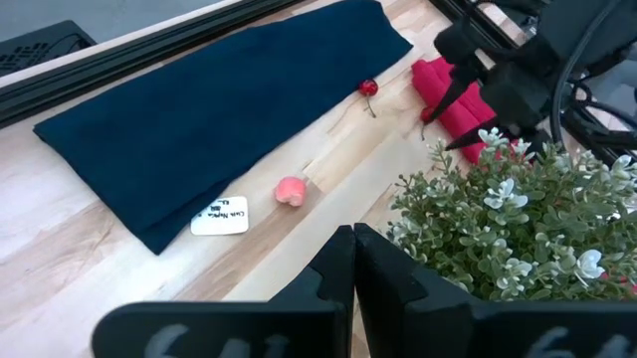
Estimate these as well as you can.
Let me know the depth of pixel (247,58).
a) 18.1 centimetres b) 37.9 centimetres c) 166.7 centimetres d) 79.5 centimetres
b) 37.9 centimetres

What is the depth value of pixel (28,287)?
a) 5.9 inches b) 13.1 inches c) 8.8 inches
c) 8.8 inches

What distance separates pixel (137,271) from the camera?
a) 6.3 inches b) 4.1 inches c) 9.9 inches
c) 9.9 inches

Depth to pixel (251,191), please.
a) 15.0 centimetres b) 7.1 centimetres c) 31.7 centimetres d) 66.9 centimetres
c) 31.7 centimetres

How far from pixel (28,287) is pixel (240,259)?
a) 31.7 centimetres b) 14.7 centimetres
b) 14.7 centimetres

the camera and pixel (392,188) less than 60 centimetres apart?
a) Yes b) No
a) Yes

